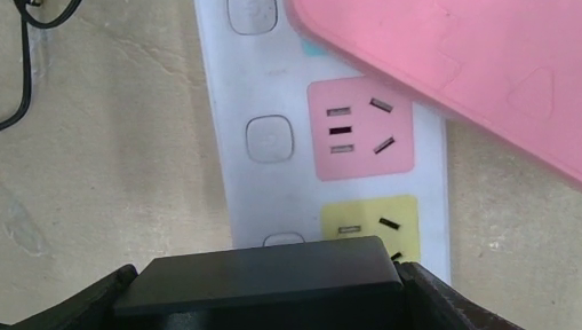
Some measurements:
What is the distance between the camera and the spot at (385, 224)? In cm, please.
The spot at (385, 224) lies at roughly 17.2 centimeters from the camera.
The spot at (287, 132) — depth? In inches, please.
The estimated depth of the spot at (287, 132) from the camera is 6.5 inches.
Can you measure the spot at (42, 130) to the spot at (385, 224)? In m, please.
As the crow flies, the spot at (42, 130) to the spot at (385, 224) is 0.140 meters.
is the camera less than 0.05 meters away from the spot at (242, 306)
no
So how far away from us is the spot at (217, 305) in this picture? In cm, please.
In camera coordinates, the spot at (217, 305) has a depth of 11.0 centimeters.
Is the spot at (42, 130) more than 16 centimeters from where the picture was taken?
yes
